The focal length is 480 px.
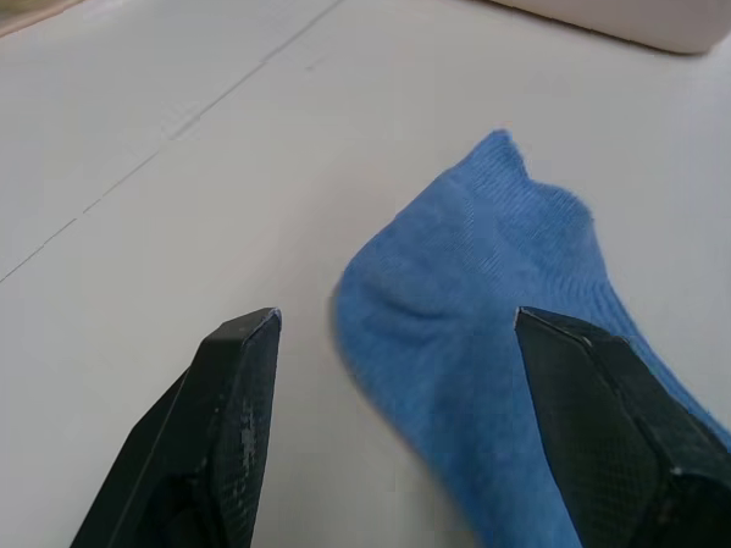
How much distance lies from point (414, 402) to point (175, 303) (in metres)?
0.08

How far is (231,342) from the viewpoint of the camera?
7.4cm

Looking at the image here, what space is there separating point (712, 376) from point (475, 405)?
0.243 ft

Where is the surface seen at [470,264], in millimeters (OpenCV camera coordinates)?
(29, -3, 133)

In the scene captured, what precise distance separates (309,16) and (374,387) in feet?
0.75

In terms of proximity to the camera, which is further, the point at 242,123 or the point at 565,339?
the point at 242,123

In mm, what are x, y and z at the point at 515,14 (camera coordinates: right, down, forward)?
(88, -152, 284)

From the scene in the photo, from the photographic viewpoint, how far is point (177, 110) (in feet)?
0.69

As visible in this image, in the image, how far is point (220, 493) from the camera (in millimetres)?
60

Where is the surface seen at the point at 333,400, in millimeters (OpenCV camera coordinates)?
(-8, 33, 125)

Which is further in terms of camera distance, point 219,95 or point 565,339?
point 219,95

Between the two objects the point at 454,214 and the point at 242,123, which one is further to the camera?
the point at 242,123

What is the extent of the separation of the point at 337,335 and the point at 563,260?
6.9cm

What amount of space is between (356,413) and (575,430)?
6.2 cm

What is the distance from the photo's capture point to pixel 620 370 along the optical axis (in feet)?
0.22

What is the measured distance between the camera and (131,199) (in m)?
0.17

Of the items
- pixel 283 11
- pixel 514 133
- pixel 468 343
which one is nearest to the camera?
pixel 468 343

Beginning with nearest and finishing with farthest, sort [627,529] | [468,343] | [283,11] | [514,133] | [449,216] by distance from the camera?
[627,529] → [468,343] → [449,216] → [514,133] → [283,11]

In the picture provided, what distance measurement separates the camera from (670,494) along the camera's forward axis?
0.06 m

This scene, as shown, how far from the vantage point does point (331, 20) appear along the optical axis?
0.27 meters

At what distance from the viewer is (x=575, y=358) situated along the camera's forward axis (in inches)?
2.93

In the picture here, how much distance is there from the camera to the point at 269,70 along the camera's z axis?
234 mm

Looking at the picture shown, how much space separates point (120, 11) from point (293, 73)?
117 mm
